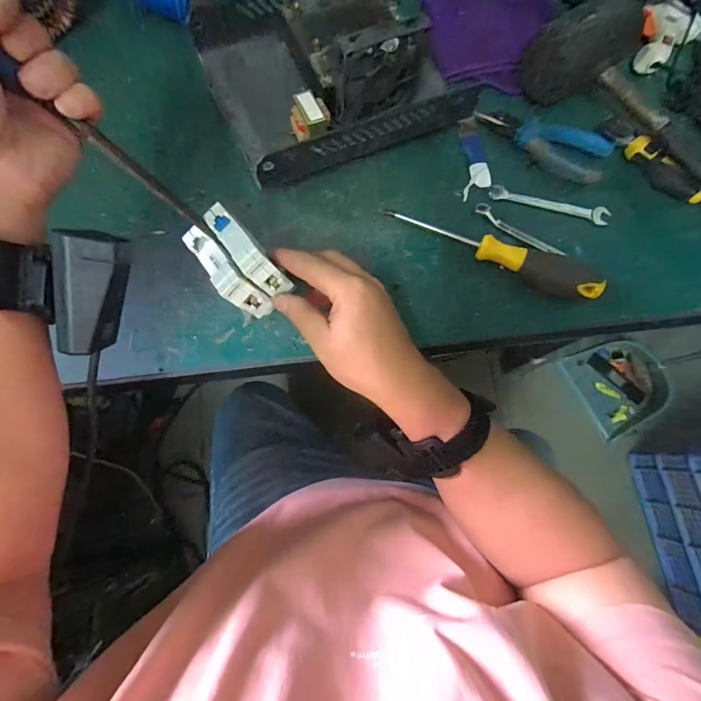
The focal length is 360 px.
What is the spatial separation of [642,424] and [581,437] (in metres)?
0.178

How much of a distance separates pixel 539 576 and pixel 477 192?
0.343 m

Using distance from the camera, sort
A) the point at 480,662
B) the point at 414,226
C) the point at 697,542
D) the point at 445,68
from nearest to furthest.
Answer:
1. the point at 480,662
2. the point at 414,226
3. the point at 445,68
4. the point at 697,542

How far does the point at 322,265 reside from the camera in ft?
0.815

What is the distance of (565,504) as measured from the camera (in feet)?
0.869

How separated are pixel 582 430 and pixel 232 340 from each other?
4.162ft

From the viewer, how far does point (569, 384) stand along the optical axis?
1.170 metres

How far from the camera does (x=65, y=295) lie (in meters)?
0.197

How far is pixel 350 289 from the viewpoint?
0.238 meters

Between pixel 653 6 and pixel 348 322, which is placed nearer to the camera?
pixel 348 322

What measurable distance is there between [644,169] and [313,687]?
1.713 ft

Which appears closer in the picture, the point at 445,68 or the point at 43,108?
the point at 43,108

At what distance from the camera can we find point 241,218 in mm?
350

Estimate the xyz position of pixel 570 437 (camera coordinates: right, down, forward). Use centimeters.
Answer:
(74.9, 29.6, 121.6)

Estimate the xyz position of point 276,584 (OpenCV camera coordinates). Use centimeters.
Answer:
(-5.0, 15.6, 23.8)

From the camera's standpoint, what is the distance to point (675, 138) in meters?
0.358

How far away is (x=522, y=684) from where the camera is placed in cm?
16.4

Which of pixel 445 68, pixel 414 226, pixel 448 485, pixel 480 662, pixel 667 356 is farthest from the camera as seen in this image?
pixel 667 356

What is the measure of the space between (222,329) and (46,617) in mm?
219

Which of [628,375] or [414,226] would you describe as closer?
[414,226]

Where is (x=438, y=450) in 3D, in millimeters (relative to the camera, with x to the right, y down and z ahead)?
(63, 72, 255)

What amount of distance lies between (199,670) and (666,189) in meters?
0.558

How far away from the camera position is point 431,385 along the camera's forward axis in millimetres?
251
